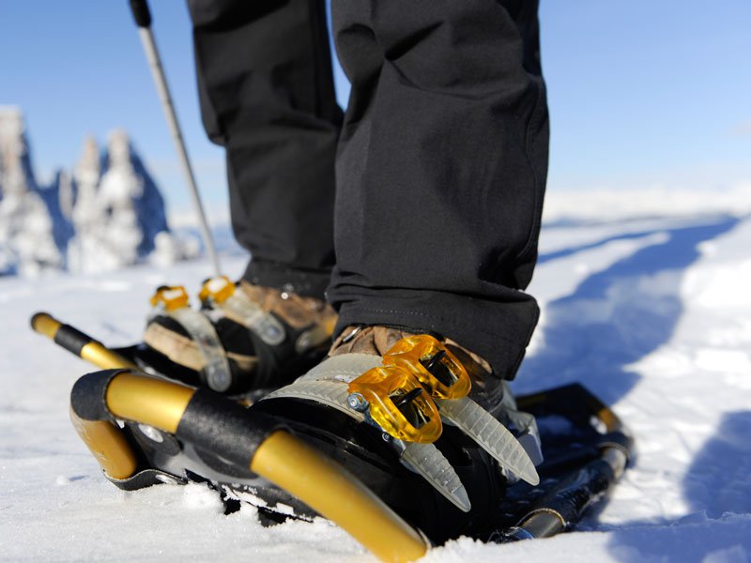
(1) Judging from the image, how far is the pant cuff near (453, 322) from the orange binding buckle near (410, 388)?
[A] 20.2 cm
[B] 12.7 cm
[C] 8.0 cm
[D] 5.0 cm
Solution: B
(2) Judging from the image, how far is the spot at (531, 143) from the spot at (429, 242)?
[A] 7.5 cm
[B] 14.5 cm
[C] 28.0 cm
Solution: B
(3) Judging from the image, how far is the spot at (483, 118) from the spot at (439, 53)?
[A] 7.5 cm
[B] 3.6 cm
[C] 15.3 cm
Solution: A
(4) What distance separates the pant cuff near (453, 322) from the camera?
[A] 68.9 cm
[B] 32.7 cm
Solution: A
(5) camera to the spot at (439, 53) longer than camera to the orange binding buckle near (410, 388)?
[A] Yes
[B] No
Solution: A
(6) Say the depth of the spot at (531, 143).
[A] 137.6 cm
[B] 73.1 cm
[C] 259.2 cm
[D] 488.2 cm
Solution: B
